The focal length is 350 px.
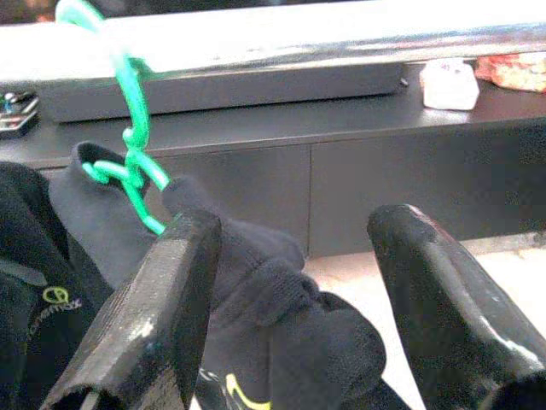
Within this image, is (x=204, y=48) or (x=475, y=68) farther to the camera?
(x=475, y=68)

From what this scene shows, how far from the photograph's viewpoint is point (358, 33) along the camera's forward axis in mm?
104

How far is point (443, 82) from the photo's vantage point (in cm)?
70.1

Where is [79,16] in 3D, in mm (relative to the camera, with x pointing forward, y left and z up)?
(98, 55, 54)

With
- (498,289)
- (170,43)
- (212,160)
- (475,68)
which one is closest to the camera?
(498,289)

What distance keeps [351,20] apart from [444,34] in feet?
0.096

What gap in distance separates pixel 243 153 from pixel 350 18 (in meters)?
0.545

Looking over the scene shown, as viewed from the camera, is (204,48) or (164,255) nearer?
(164,255)

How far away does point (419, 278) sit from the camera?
71 mm

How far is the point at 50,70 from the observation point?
10.4 centimetres

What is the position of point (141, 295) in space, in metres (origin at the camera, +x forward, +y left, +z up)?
(0.060, 0.023, -0.016)

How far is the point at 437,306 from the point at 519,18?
0.095m

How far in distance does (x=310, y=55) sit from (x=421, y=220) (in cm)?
6.1

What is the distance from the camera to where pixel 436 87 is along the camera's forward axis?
0.708 meters

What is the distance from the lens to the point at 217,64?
10.9cm

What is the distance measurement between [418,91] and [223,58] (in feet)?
2.596

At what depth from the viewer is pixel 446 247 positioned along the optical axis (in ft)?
0.231

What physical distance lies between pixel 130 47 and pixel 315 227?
2.272 ft

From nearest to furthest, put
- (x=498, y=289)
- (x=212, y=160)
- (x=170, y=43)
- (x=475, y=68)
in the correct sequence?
(x=498, y=289) → (x=170, y=43) → (x=212, y=160) → (x=475, y=68)

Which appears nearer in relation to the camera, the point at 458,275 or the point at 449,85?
the point at 458,275

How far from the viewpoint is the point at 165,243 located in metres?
0.071

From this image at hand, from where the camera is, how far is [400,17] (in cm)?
10.3

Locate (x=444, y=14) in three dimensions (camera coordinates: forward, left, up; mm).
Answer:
(103, -51, 57)
